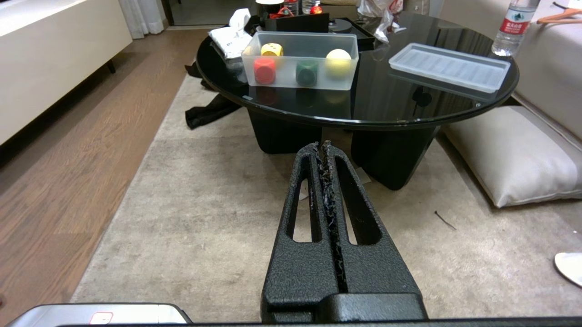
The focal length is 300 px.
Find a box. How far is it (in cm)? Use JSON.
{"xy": [300, 69], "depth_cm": 65.7}
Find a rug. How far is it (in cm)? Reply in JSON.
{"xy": [183, 255], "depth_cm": 82.8}
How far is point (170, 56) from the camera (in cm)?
196.5
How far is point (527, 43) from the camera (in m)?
1.135
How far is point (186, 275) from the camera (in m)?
0.782
